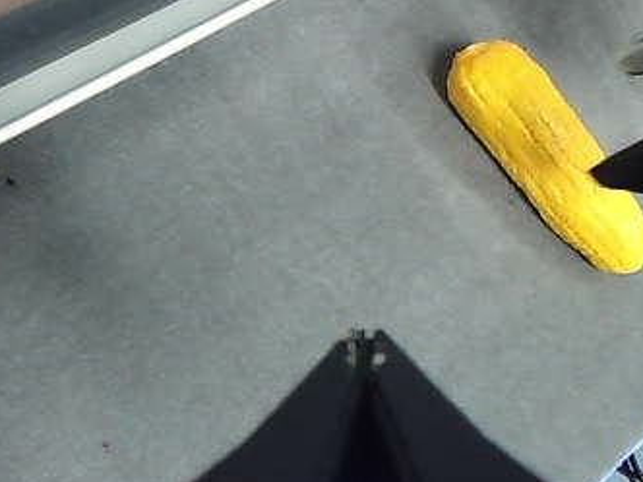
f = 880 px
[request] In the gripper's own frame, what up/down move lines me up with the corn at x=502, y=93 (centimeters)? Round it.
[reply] 4 centimeters down
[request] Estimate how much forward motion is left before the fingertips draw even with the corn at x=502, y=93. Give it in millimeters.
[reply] around 301 millimeters
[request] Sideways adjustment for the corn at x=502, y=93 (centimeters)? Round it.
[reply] 6 centimeters right
